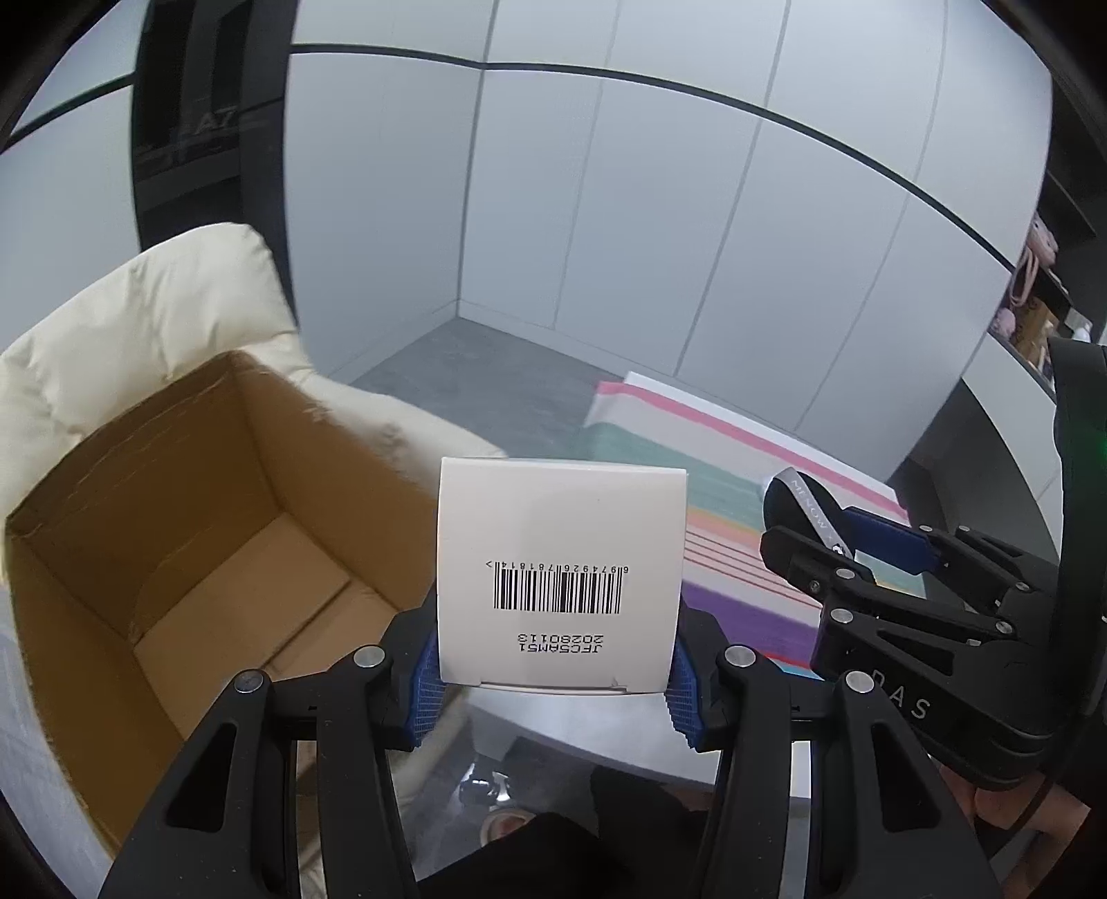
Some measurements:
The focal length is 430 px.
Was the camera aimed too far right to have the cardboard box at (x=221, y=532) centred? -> yes
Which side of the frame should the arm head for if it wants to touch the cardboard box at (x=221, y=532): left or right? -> left
